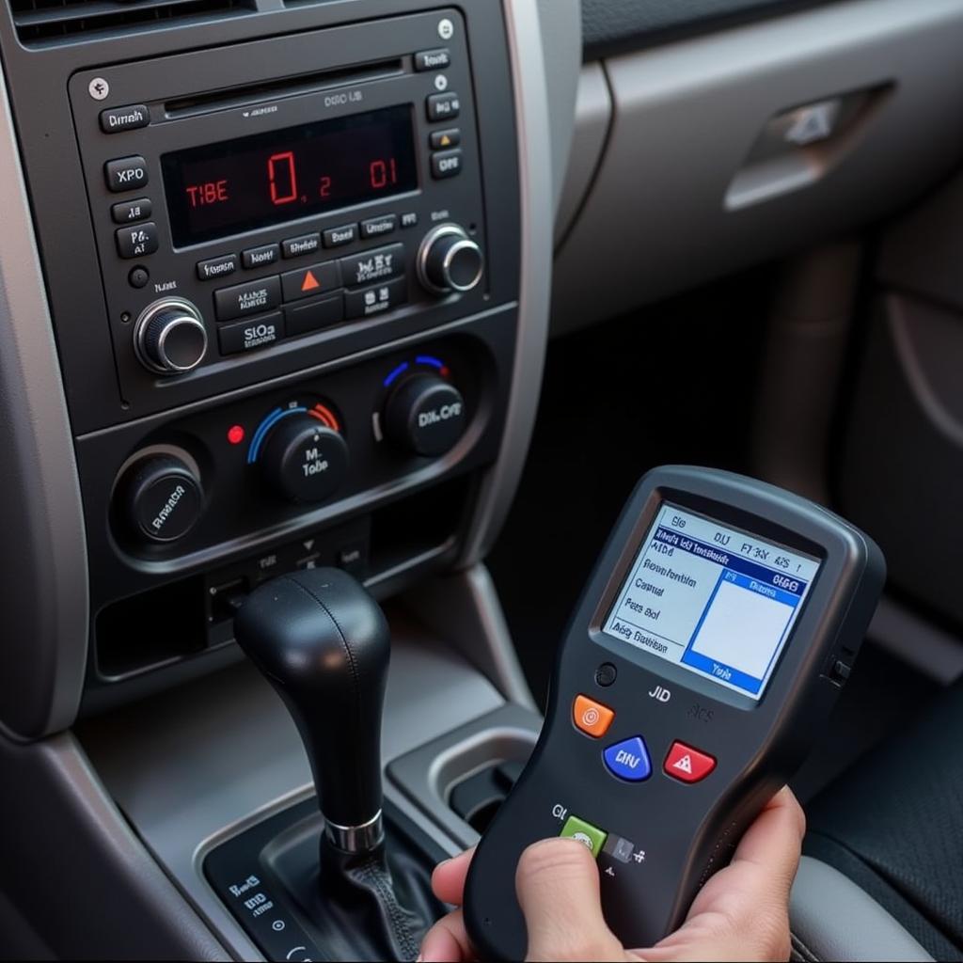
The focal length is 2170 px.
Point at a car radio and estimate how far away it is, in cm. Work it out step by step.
Position in the image: (281, 196)
Edges: (102, 265), (475, 123)
Size in the image = √((475 - 102)² + (265 - 123)²) = 399 px
Real size ≈ 17.0 cm
Depth = focal length · real size / size in the image = 2170 · 17.0 / 399 = 92.5 cm
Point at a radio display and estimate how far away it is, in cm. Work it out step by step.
Position in the image: (288, 173)
Edges: (168, 202), (413, 145)
Size in the image = √((413 - 168)² + (202 - 145)²) = 252 px
Real size ≈ 10.8 cm
Depth = focal length · real size / size in the image = 2170 · 10.8 / 252 = 93.0 cm
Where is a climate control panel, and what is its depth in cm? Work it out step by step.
Position in the image: (302, 449)
Edges: (108, 516), (495, 384)
Size in the image = √((495 - 108)² + (516 - 384)²) = 409 px
Real size ≈ 18.4 cm
Depth = focal length · real size / size in the image = 2170 · 18.4 / 409 = 97.6 cm
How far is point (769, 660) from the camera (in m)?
0.84
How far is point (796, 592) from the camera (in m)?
0.84
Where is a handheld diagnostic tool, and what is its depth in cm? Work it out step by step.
Position in the image: (680, 694)
Edges: (522, 956), (799, 497)
Size in the image = √((799 - 522)² + (956 - 497)²) = 536 px
Real size ≈ 21.1 cm
Depth = focal length · real size / size in the image = 2170 · 21.1 / 536 = 85.4 cm
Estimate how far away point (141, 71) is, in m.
0.87
